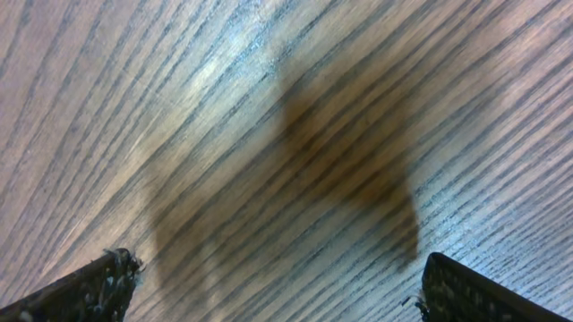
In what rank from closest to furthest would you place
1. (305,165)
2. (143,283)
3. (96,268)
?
1. (96,268)
2. (305,165)
3. (143,283)

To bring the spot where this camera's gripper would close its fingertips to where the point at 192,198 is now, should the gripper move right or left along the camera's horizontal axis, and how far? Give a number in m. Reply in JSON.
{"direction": "left", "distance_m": 0.033}

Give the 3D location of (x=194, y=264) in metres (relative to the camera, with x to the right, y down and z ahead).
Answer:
(-0.035, 0.041, 0.114)

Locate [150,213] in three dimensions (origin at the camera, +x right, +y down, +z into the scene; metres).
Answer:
(-0.051, 0.020, 0.110)

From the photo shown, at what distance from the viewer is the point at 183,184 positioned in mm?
105

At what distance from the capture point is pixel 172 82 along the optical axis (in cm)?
9.5

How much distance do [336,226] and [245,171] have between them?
0.123 feet

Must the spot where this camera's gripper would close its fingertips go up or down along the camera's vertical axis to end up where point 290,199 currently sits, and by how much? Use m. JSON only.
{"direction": "up", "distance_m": 0.021}

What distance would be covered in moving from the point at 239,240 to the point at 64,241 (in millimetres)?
74

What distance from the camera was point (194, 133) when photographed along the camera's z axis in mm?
99

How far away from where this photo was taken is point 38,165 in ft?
0.359

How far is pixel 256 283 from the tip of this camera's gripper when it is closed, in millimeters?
25

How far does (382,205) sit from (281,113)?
4.6cm

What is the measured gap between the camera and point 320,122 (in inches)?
3.69

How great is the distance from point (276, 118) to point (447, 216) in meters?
0.067

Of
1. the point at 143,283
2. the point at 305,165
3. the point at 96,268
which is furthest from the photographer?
the point at 143,283

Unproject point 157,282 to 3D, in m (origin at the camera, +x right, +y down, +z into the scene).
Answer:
(-0.052, 0.050, 0.118)

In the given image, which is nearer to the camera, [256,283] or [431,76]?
[431,76]

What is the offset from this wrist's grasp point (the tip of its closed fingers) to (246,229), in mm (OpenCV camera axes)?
(-14, -9, 12)

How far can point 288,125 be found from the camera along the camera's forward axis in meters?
0.095

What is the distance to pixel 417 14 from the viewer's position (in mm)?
83

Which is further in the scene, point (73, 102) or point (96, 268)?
point (73, 102)

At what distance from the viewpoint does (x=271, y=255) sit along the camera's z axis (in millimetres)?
109

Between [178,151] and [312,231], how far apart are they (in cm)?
5.5

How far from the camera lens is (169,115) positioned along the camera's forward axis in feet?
0.324

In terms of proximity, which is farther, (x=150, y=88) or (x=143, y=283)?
(x=143, y=283)

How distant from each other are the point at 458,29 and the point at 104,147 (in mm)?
122
